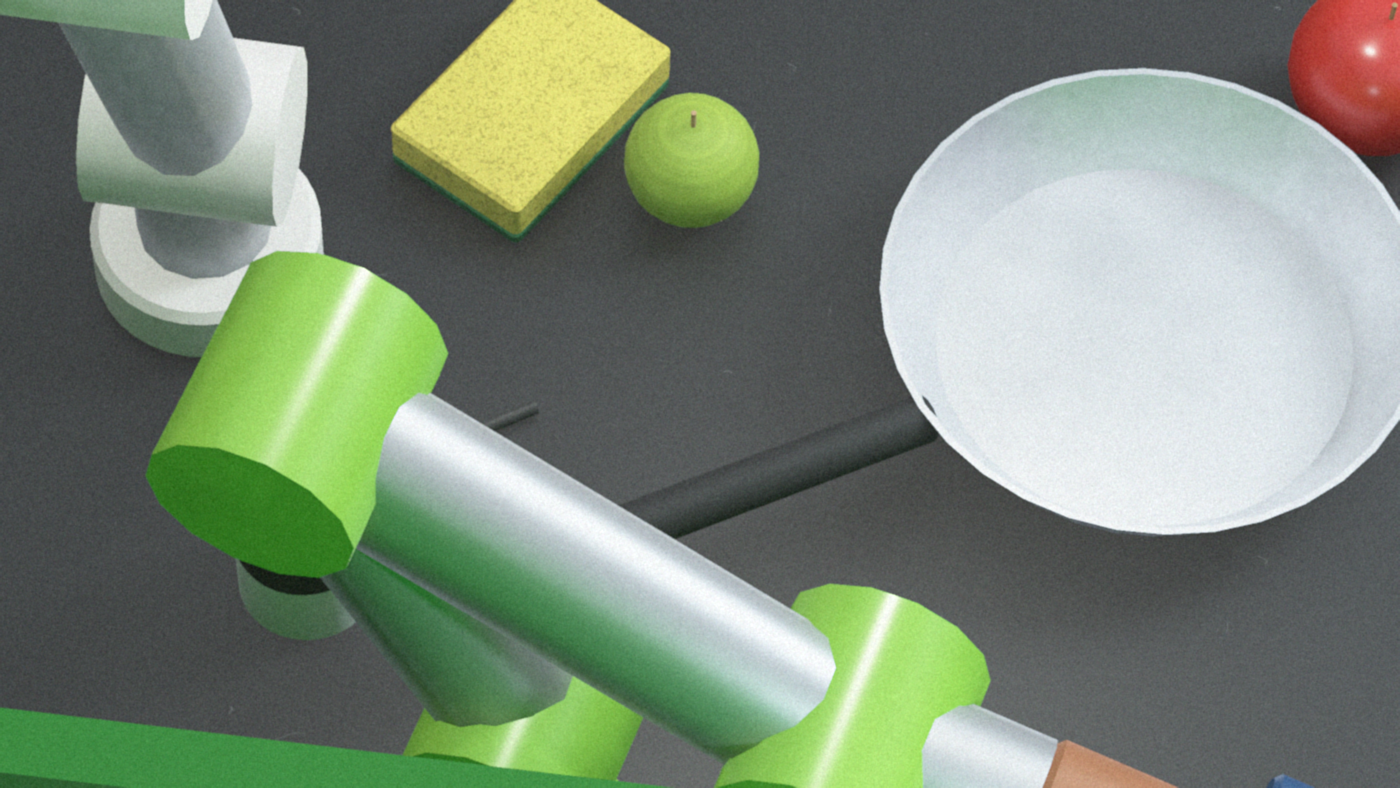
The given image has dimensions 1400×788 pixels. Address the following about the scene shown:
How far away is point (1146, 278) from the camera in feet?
6.93

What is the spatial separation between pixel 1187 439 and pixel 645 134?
27.5 centimetres

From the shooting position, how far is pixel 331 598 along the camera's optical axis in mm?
1985

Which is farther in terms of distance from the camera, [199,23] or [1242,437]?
[1242,437]

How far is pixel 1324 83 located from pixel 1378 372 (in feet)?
0.45

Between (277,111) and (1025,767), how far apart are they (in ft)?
1.54

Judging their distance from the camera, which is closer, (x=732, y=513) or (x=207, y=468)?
(x=207, y=468)

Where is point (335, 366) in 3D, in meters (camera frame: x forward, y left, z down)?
(1.645, 0.127, -0.010)

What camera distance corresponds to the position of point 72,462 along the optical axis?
6.735ft

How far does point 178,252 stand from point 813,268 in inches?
11.25

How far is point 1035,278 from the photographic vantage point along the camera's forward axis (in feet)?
6.92

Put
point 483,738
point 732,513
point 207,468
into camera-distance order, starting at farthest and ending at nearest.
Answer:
point 732,513 → point 483,738 → point 207,468

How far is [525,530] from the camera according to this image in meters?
1.67

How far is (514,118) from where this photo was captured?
2.12 m

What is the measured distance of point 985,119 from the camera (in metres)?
2.10

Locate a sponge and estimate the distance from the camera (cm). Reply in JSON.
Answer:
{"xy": [530, 109], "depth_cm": 212.0}

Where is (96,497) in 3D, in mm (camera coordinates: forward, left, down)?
(2044, 262, 45)

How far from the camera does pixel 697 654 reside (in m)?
1.69
